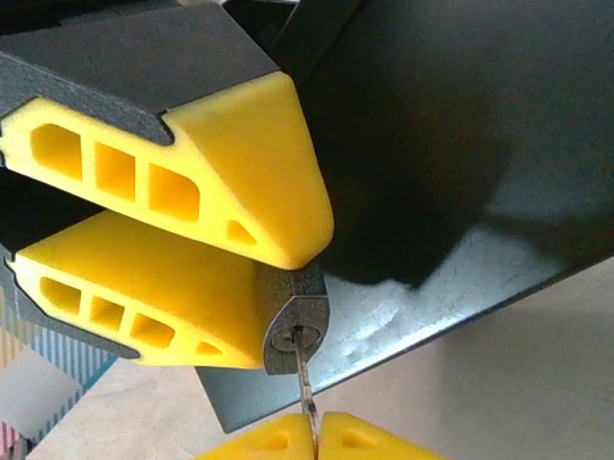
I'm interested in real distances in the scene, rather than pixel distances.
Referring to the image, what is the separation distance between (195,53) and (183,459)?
359mm

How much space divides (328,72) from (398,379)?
9.12 inches

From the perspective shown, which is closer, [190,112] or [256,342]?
[190,112]

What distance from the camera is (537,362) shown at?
260mm

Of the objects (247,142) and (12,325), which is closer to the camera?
(247,142)

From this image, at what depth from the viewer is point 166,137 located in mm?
89

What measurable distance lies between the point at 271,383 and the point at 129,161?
10.4 cm

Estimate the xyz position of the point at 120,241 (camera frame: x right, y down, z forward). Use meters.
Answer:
(-0.045, 0.003, 0.125)

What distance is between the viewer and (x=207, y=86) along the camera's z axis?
97 mm

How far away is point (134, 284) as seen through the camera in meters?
0.118

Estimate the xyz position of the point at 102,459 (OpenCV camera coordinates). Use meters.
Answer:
(-0.187, 0.210, 0.467)

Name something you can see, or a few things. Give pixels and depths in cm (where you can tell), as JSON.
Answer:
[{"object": "dark box", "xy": [525, 98]}, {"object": "key", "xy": [308, 401]}, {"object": "padlock", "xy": [293, 330], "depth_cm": 10.9}]

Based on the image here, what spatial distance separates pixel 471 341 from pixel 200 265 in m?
0.217

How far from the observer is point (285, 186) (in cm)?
10.1

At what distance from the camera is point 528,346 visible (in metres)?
0.270

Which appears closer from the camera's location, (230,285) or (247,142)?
(247,142)

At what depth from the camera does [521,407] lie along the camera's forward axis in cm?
24.7

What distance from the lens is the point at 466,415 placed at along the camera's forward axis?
0.862 ft
